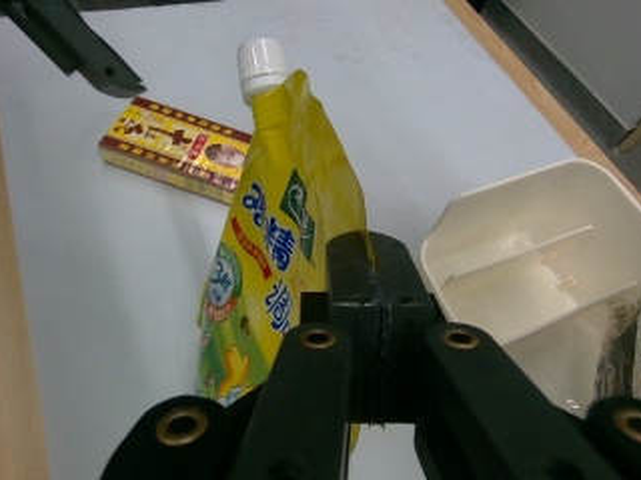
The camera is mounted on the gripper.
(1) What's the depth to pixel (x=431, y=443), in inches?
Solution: 2.8 in
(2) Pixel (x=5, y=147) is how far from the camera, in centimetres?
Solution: 34.4 cm
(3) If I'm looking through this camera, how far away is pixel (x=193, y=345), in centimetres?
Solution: 28.9 cm
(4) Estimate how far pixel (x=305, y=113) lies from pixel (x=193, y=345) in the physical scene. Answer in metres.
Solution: 0.196 m
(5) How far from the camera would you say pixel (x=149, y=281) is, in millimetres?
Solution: 306 mm
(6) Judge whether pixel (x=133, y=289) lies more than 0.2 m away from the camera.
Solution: yes
